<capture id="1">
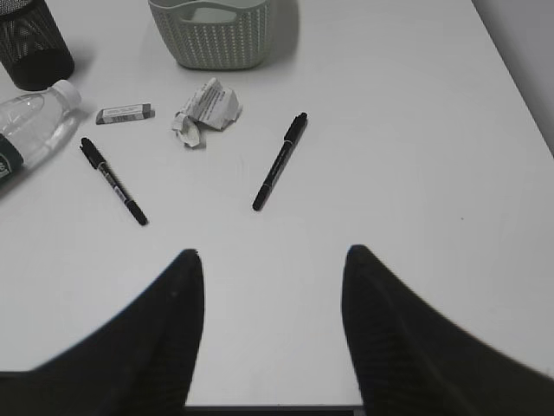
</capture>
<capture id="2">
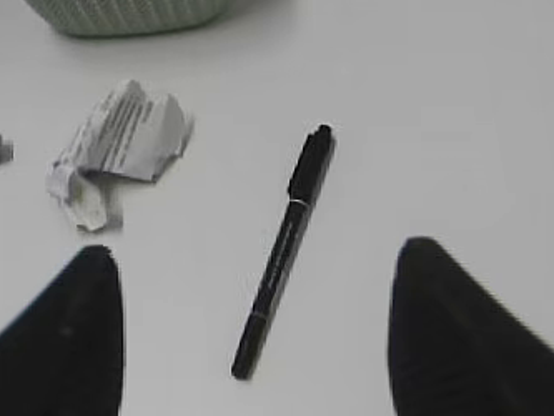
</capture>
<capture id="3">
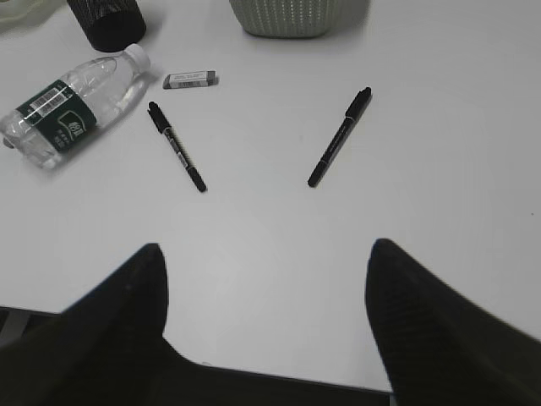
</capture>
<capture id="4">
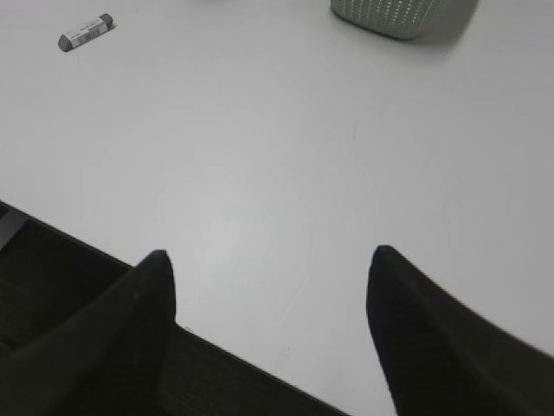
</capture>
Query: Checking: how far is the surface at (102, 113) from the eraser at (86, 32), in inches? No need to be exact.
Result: 4 inches
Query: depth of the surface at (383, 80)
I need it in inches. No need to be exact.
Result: 18 inches
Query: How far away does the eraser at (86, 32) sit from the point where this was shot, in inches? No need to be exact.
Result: 18 inches
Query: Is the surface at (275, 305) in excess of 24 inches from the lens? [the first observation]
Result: No
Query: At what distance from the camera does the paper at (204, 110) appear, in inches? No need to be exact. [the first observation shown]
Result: 18 inches
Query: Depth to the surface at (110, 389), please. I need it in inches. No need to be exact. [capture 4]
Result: 3 inches
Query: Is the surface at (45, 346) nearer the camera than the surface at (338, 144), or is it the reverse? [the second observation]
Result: The surface at (45, 346)
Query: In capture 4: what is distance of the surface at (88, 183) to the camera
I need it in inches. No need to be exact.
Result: 15 inches
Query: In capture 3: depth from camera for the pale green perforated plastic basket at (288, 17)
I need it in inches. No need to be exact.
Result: 19 inches
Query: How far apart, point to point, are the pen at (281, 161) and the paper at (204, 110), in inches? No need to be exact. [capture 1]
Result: 4 inches
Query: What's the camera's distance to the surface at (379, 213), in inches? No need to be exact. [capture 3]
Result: 15 inches
